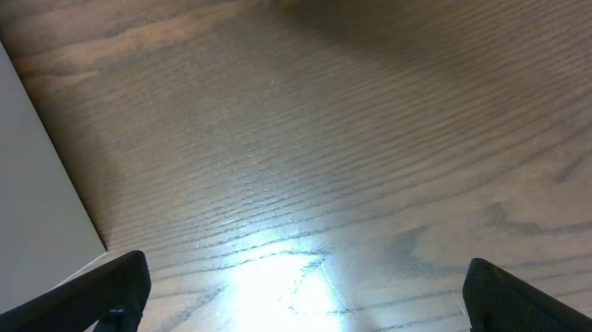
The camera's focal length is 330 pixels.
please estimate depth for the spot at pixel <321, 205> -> 24.4 cm
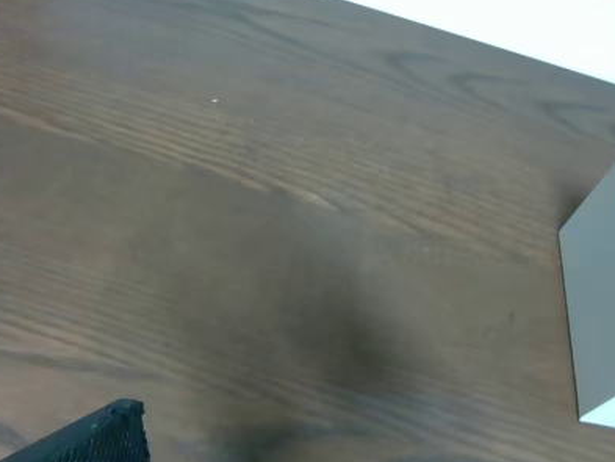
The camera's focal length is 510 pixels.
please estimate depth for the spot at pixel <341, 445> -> 33.5 cm
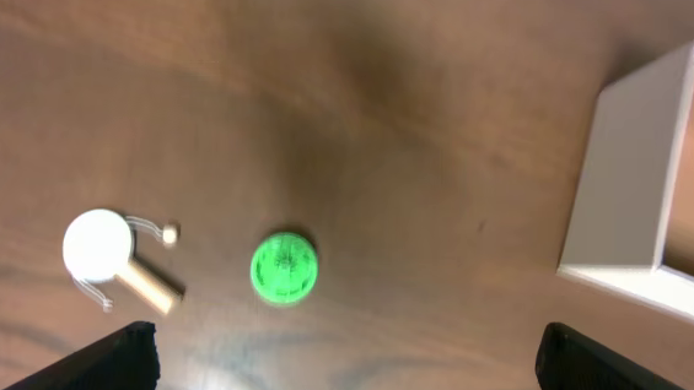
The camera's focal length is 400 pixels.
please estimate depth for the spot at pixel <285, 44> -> 36.4 cm
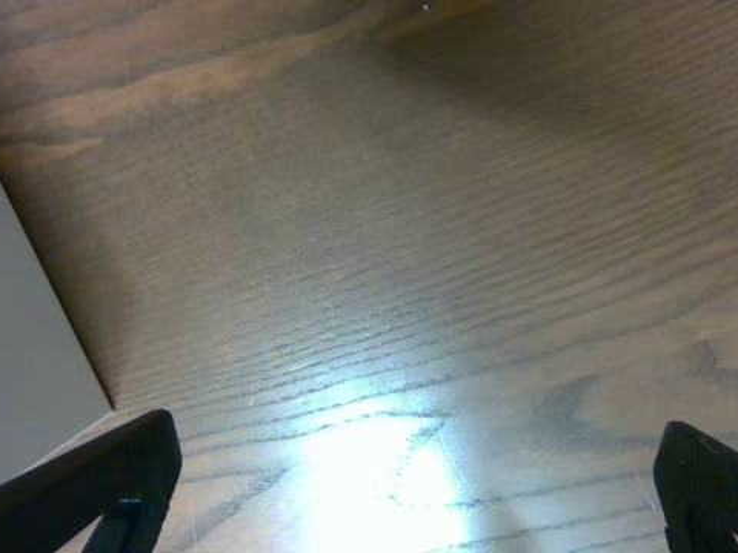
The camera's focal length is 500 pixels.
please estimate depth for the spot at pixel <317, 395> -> 25.3 cm
